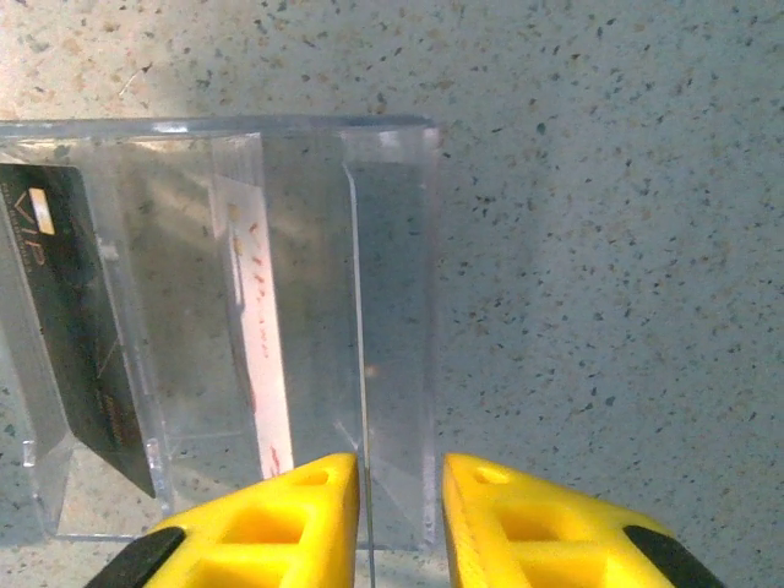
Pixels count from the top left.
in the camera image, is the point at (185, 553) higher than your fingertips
no
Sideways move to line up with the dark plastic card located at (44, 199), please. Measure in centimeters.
left 8.4
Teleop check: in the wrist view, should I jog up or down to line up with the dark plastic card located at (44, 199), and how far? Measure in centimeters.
up 4.4
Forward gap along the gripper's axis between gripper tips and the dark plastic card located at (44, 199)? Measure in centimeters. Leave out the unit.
4.2
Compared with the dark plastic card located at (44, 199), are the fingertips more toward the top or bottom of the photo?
bottom
